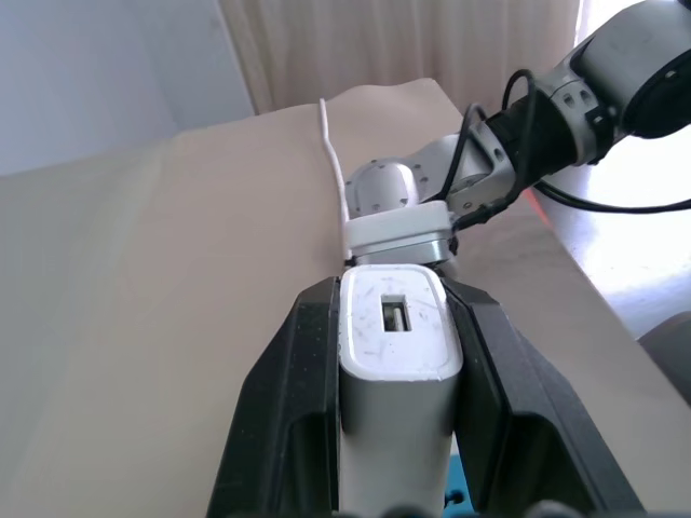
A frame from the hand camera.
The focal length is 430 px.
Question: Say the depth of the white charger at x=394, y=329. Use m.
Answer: 0.085 metres

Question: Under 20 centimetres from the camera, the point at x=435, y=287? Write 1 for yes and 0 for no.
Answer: 1

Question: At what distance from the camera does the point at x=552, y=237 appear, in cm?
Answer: 32.7 centimetres

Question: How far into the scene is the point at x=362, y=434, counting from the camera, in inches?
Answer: 3.1 inches

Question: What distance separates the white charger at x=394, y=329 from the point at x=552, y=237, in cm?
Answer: 28.6 centimetres

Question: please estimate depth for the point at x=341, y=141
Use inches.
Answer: 20.8 inches

